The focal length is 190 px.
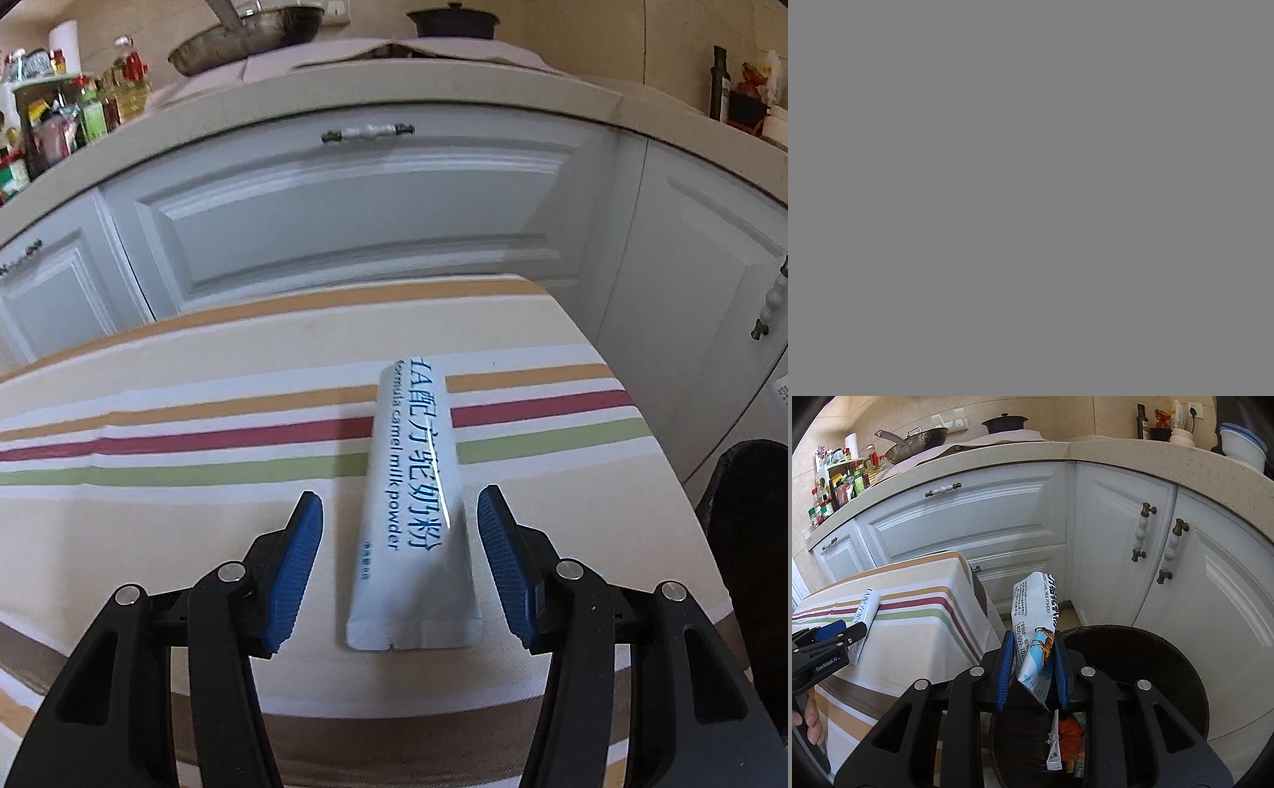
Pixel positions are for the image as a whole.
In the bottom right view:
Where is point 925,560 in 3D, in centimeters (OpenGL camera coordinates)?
(-18.7, 5.2, -28.2)

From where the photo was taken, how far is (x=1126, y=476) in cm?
29.7

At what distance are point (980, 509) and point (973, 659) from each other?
0.47 metres

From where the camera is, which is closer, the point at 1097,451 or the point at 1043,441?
the point at 1097,451

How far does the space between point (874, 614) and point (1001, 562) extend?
54.3 centimetres

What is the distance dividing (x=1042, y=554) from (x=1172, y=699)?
0.63 metres

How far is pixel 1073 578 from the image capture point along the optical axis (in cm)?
80.0

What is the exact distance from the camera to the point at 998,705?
0.204 ft

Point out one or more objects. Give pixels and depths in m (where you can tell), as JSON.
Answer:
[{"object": "crumpled white milk-powder sachet", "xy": [1033, 638], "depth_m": 0.110}, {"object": "round black bin", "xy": [1184, 682]}]

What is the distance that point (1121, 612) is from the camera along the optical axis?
450 mm

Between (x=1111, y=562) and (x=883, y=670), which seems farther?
(x=1111, y=562)

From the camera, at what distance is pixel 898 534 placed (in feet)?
1.67

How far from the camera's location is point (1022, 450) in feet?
1.41

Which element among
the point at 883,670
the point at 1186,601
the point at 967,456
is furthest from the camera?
the point at 967,456

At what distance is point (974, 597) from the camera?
31.5 centimetres

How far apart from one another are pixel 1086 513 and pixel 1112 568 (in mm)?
204

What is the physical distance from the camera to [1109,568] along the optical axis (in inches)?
18.69

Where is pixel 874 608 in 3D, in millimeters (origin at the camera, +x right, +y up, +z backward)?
(-211, -24, -178)
